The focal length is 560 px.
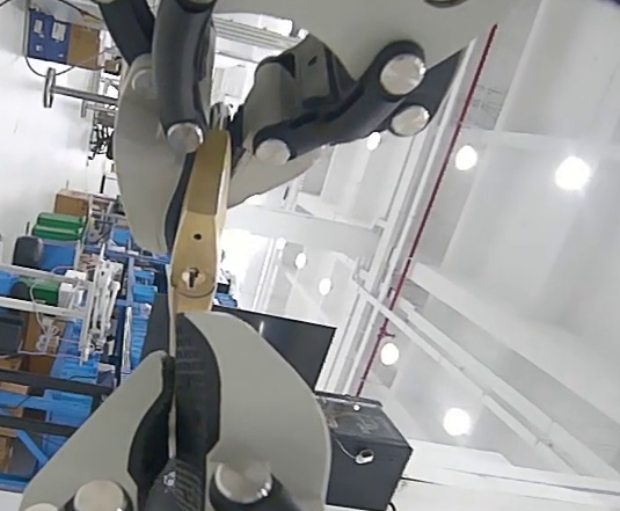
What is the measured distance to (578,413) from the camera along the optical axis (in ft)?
12.398

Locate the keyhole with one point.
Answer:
(190, 274)

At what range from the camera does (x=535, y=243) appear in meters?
4.512

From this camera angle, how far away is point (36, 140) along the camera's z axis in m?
4.039

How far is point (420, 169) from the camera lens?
5.260 meters

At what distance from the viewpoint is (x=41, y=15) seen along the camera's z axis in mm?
3350

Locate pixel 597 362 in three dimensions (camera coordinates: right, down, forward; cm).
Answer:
(170.1, 65.5, 376.8)

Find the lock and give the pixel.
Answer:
(197, 213)

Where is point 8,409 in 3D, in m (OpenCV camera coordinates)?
(-1.499, 0.772, 2.545)

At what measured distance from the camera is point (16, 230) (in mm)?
3845

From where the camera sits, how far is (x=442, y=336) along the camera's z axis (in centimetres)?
476.3

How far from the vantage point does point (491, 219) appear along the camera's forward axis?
187.29 inches
